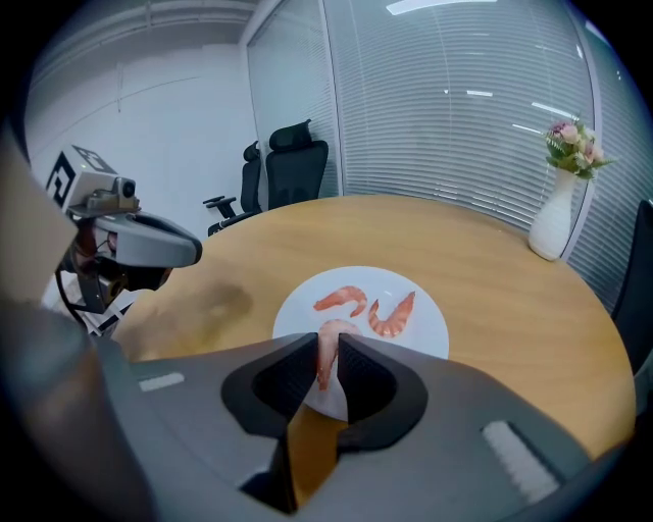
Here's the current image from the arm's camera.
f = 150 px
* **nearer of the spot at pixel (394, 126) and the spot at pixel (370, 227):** the spot at pixel (370, 227)
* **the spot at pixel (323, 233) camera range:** 12.0 inches
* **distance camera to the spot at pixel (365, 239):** 10.7 inches
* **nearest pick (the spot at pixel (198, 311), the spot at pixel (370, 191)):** the spot at pixel (198, 311)
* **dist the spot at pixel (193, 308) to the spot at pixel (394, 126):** 33.1 inches
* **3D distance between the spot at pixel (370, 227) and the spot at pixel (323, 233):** 3.9 inches
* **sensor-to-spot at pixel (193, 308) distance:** 6.3 inches
